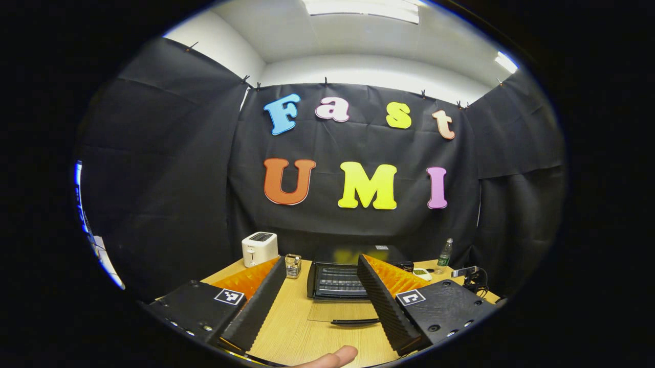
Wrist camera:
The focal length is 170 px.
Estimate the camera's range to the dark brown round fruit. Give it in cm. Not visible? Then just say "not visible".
not visible
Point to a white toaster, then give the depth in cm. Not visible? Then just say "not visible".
259,248, 56.5 centimeters
